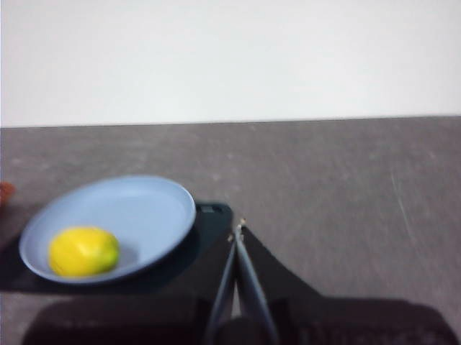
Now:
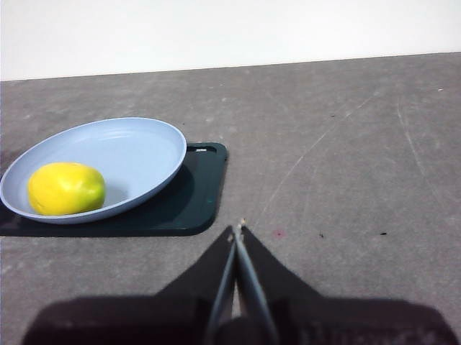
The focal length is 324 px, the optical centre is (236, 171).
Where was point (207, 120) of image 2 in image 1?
[214, 178]
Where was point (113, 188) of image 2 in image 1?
[125, 248]
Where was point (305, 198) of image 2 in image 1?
[304, 265]
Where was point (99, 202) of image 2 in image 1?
[113, 264]
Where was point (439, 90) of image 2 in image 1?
[432, 156]
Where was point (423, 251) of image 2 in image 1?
hidden
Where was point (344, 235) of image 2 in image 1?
hidden
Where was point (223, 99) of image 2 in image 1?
[229, 156]
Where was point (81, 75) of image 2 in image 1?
[96, 125]
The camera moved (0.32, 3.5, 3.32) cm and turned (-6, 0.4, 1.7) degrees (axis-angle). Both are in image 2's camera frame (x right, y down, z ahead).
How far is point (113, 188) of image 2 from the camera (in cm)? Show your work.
In image 1: (125, 248)
Lens distortion: small
Without the rotation = (125, 248) rotated by (6, -0.4, -1.7) degrees = (126, 216)
Parallax in y = 216 - 188 = 28 px
Pixels from centre = 216 - 171 = 45 px
Depth = (focal length * move down - pixels from centre * move ahead) / parallax = (324 * 3.5 - 45 * 3.32) / 28 = (1134 - 149.4) / 28 = 984.6 / 28 = 35.2 cm
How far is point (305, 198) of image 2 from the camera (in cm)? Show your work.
In image 1: (304, 265)
Lens distortion: small
Without the rotation = (304, 265) rotated by (6, -0.4, -1.7) degrees = (302, 227)
Parallax in y = 227 - 198 = 29 px
Pixels from centre = 227 - 171 = 56 px
Depth = (focal length * move down - pixels from centre * move ahead) / parallax = (324 * 3.5 - 56 * 3.32) / 29 = (1134 - 185.92) / 29 = 948.08 / 29 = 32.7 cm
